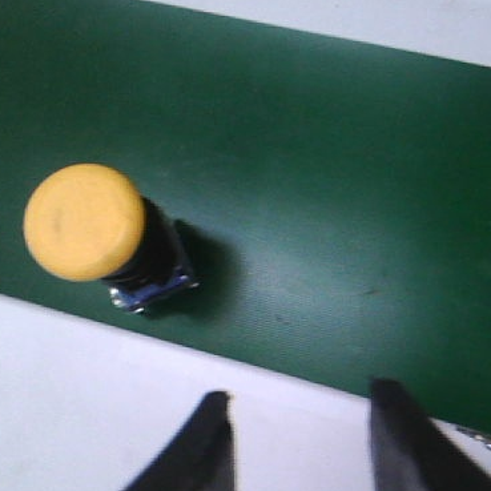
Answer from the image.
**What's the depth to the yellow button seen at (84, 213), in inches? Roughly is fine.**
approx. 8 in

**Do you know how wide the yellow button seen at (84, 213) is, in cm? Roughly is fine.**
approx. 4 cm

